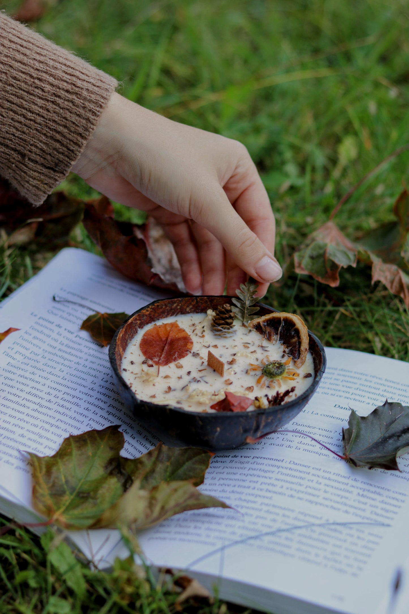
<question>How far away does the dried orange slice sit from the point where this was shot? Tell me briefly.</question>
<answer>Approximately 48 cm.</answer>
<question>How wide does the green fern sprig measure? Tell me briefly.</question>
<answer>2 cm, roughly.</answer>
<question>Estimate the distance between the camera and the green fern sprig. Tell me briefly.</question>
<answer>About 49 cm.</answer>
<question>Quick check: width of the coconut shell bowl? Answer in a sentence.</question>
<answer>It's about 11 cm across.</answer>
